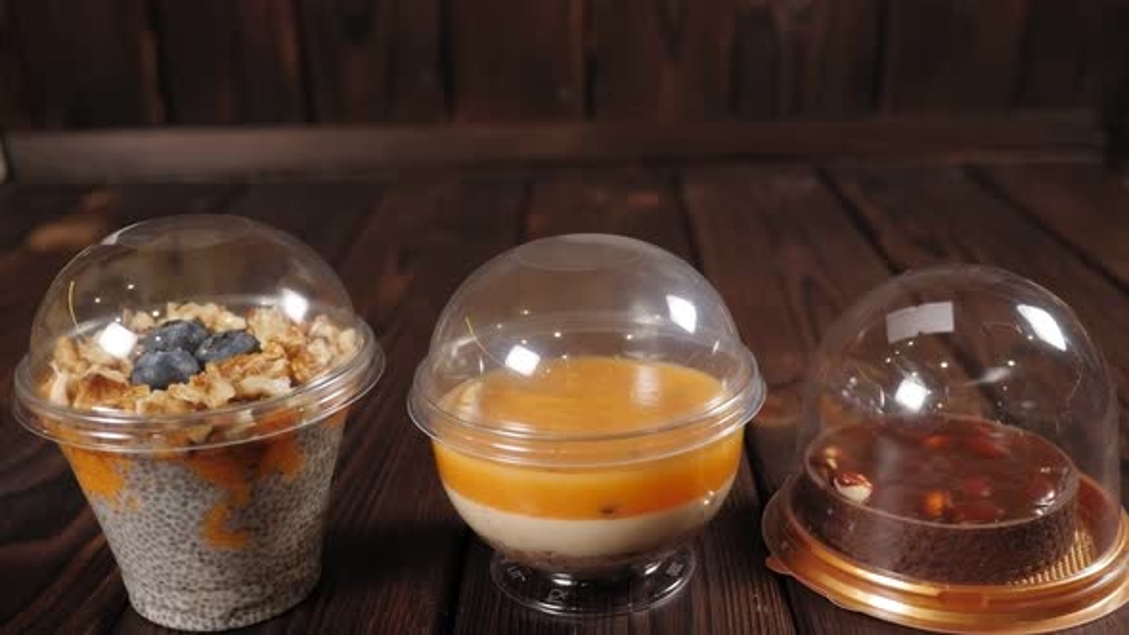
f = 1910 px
- Based on this photo, what's the distance between the blueberry at (163,368) and the clear plastic container at (586,416)?
- About 11.2 centimeters.
- Does the clear plastic container at (586,416) lie beyond 40 centimeters of the camera?
- Yes.
- Is the separation between the dark caramel dessert at (940,498) and the camera under 32 centimeters?
- No.
- Camera distance of the clear plastic dome lid at (192,335)?
- About 51.2 centimeters.
- For this image, determine the depth of the blueberry at (163,368).
- About 49.9 centimeters.
- How far is pixel (454,417) from where the picture was taken?
- About 51.0 centimeters.
